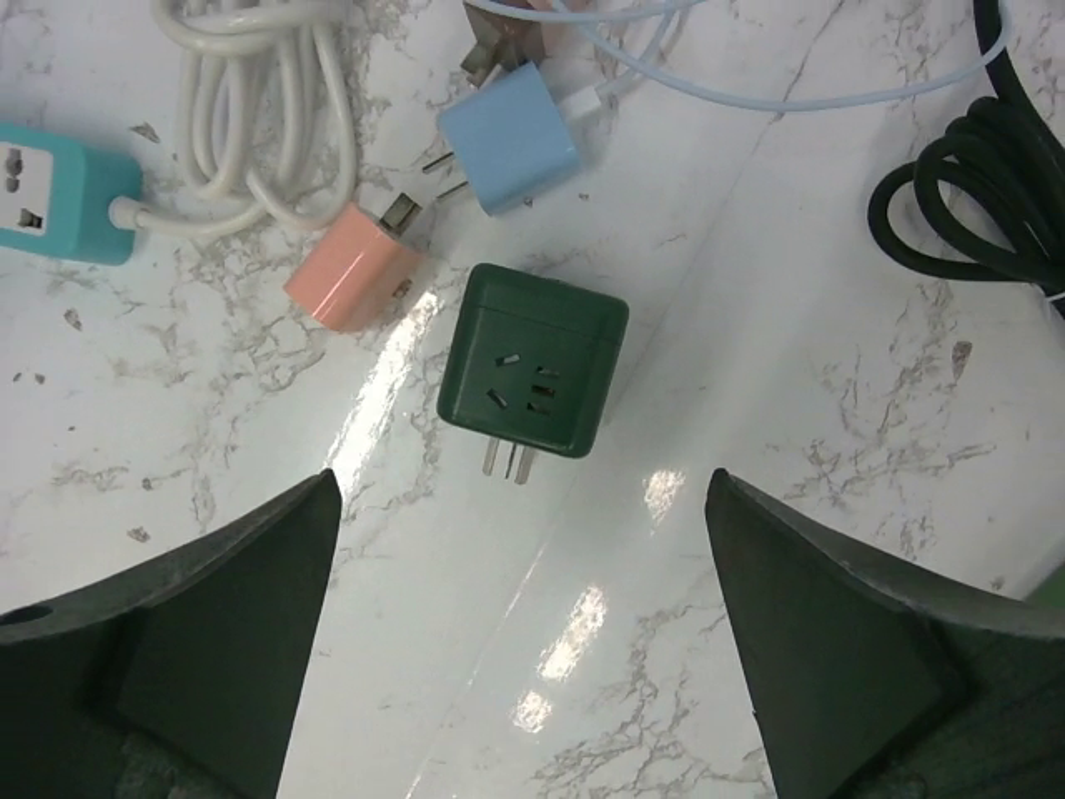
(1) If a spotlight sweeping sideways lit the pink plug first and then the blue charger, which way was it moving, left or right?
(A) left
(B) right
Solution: B
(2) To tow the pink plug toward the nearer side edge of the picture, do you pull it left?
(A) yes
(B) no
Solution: A
